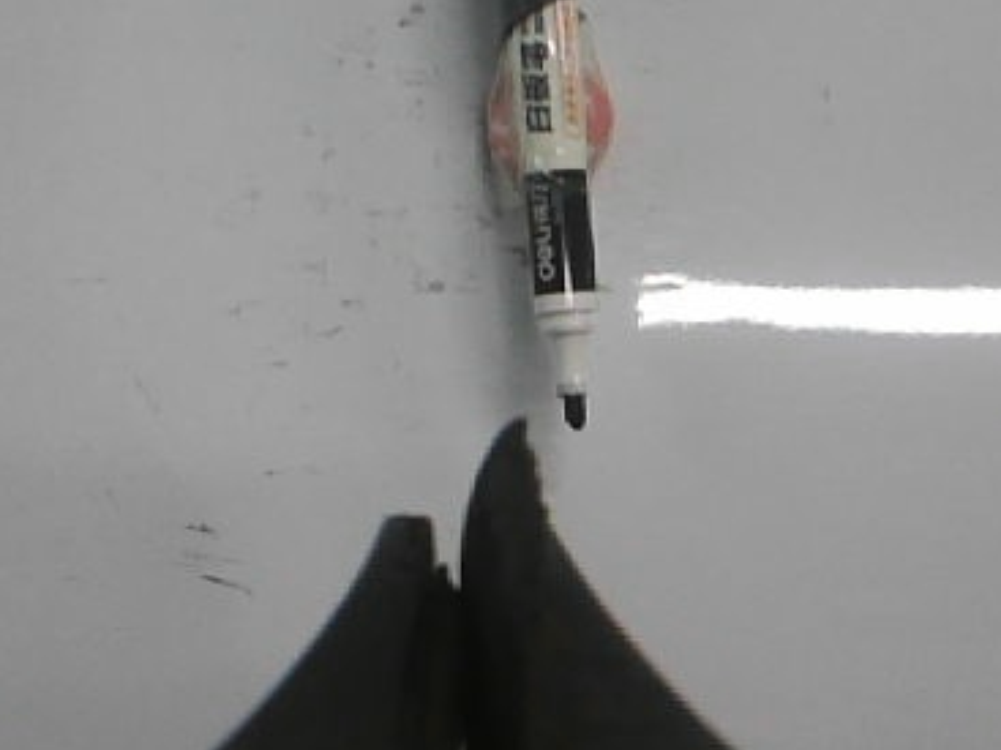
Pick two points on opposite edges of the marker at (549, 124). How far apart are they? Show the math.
True size ~ 3.0 cm
Edge pixels: (484, 124), (612, 124)
Size in the image = 612 - 484 = 128 px
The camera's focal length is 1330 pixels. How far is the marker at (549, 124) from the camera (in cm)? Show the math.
Distance from the camera = focal length * true size / size in the image = 1330 * 3.0 / 128 = 31.2 cm
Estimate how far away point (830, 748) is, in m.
0.312
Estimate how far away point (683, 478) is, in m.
0.318
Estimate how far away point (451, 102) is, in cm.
32.6
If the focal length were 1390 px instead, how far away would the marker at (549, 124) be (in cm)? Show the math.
Distance from the camera = focal length * true size / size in the image = 1390 * 3.0 / 128 = 32.6 cm
